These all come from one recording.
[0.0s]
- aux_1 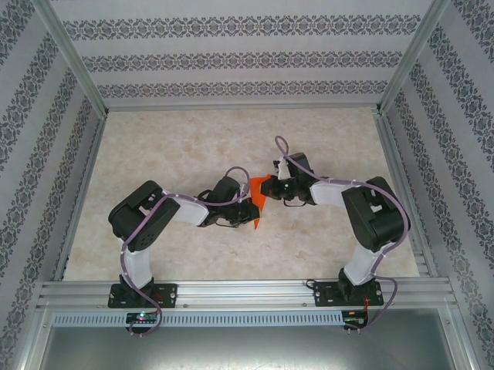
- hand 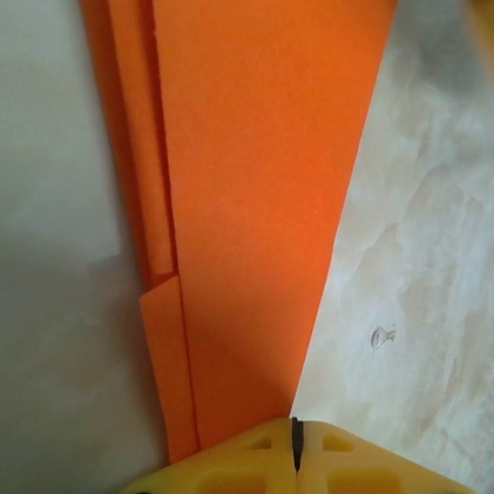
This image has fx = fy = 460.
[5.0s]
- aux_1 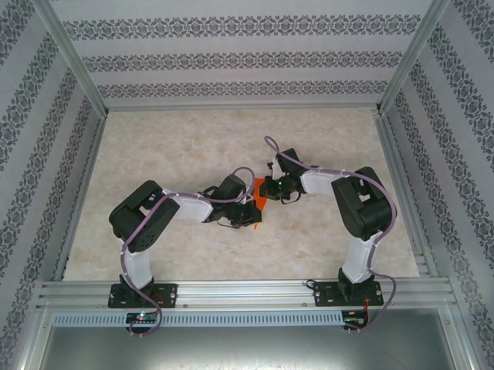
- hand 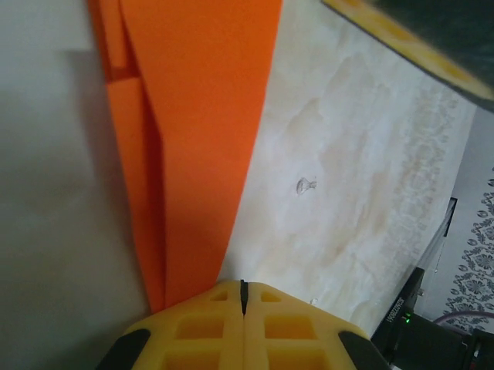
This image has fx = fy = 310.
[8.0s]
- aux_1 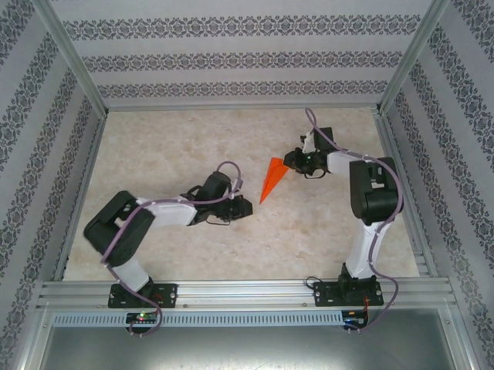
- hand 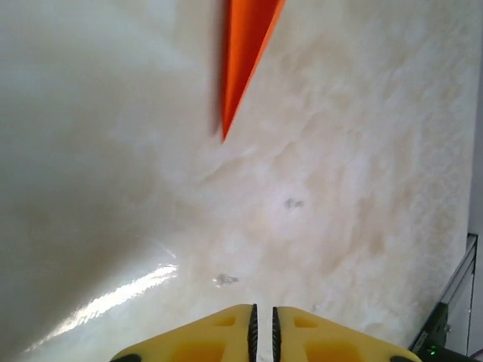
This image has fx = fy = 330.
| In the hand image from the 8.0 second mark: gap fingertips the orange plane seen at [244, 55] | 95 mm |
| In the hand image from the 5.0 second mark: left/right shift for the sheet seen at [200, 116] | left by 9 mm |
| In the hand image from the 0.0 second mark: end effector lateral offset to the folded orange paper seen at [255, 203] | left by 7 mm |
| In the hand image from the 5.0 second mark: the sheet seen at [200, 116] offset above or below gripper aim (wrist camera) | up by 58 mm |
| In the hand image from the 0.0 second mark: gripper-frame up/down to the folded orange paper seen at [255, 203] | up by 50 mm |
